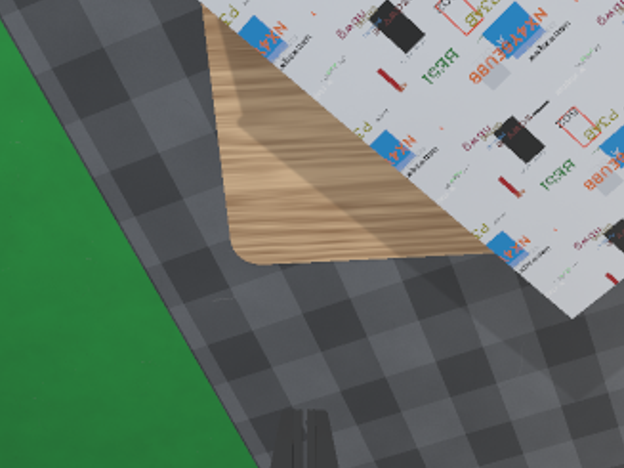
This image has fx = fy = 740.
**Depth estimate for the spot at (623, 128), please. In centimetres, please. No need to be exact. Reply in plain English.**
The camera sees the spot at (623, 128) at a depth of 23 cm.

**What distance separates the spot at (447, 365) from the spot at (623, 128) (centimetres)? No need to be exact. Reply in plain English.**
Between the spot at (447, 365) and the spot at (623, 128), the distance is 13 cm.

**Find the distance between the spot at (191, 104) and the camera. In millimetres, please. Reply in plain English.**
The spot at (191, 104) has a depth from the camera of 263 mm.

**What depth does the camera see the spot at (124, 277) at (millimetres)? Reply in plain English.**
The estimated depth of the spot at (124, 277) from the camera is 1200 mm.

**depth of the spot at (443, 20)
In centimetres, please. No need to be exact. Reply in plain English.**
The depth of the spot at (443, 20) is 22 cm.

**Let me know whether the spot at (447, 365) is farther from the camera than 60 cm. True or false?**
false

